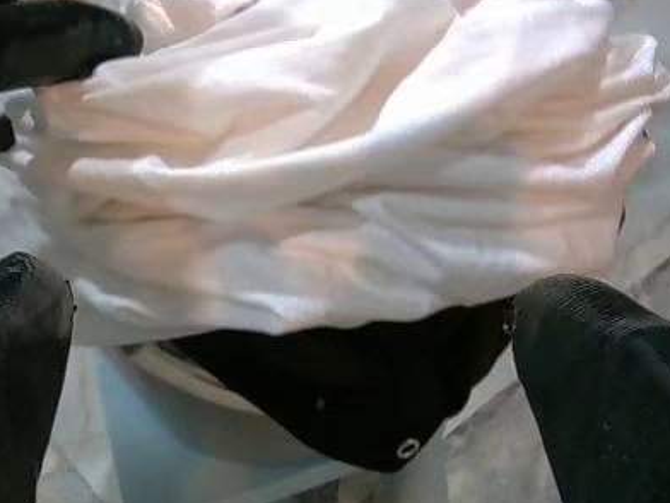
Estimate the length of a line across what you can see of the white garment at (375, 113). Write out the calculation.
True size ≈ 22.7 cm
Opposite edges: (9, 113), (648, 113)
Apparent size = 648 − 9 = 639 px
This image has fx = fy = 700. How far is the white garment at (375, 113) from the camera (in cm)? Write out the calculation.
Distance = focal length × true size / apparent size = 700 × 22.7 / 639 = 24.9 cm
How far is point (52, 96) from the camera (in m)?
0.24
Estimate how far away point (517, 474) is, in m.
0.80
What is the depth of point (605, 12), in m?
0.24
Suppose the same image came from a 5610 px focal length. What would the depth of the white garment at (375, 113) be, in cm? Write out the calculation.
Distance = focal length × true size / apparent size = 5610 × 22.7 / 639 = 199.3 cm
